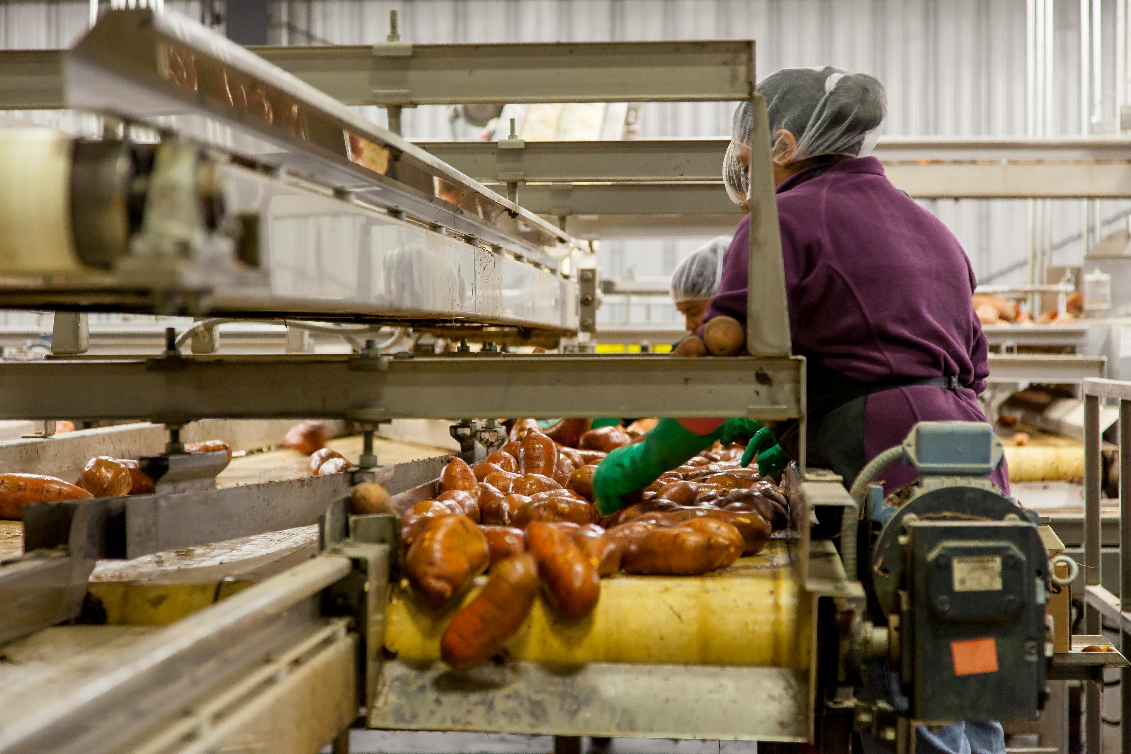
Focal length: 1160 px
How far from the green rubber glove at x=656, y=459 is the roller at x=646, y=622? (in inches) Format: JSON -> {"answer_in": 15.3}
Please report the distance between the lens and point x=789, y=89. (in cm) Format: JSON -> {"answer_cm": 211.4}
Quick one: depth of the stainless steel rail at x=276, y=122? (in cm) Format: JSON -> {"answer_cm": 167.6}
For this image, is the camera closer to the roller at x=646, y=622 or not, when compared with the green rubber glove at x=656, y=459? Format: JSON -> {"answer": true}
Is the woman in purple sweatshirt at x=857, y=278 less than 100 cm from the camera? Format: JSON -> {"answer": false}
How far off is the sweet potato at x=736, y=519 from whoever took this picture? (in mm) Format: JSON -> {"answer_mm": 1883}
